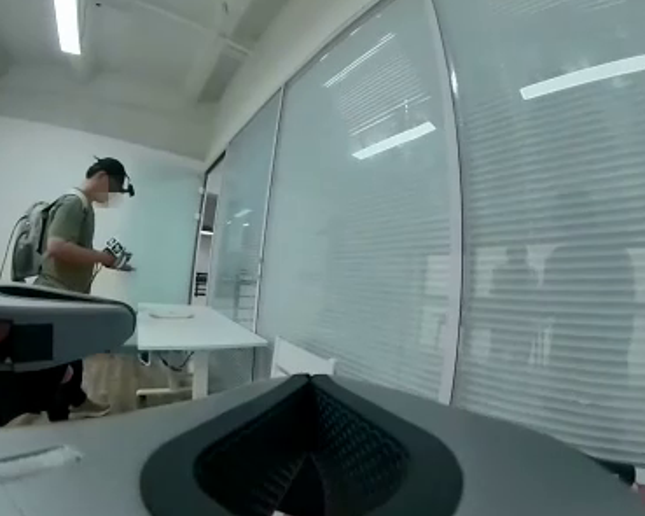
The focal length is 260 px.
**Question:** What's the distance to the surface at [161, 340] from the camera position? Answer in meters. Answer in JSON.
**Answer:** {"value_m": 1.04}

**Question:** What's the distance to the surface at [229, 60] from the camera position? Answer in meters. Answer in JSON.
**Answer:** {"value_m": 2.40}

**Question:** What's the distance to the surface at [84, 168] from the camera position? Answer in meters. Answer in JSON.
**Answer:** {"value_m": 2.17}

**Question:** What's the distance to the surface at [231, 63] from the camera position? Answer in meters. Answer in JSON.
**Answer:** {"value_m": 2.46}

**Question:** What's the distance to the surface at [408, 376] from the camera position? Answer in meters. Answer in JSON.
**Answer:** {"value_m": 0.68}

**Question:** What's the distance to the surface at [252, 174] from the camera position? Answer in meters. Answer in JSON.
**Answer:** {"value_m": 1.72}

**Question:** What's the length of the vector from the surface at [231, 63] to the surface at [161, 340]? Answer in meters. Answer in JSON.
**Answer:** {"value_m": 2.92}

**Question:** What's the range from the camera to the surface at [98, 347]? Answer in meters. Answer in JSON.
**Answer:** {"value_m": 0.12}

